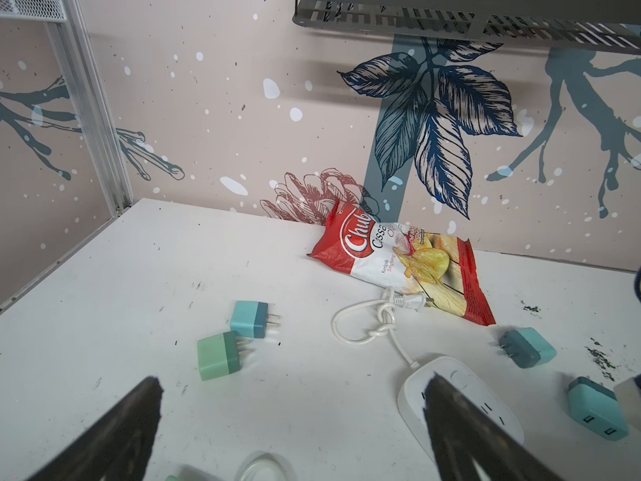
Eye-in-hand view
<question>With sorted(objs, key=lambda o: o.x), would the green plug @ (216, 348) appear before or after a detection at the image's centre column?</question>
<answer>before</answer>
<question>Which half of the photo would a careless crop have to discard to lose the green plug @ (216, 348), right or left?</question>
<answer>left</answer>
